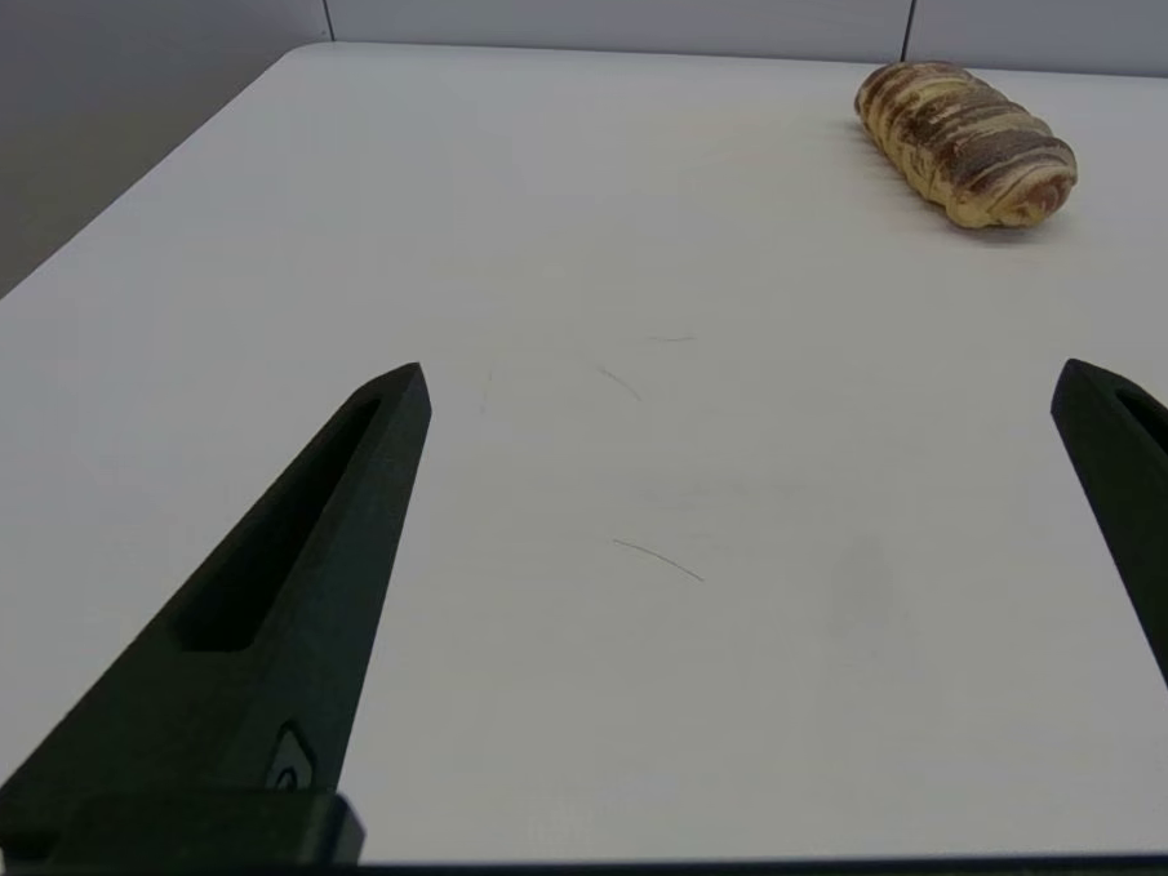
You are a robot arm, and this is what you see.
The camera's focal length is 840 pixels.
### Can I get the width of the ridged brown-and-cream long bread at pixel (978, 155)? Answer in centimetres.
about 6.8 cm

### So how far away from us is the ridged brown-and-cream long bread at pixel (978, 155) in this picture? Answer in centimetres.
about 39.2 cm

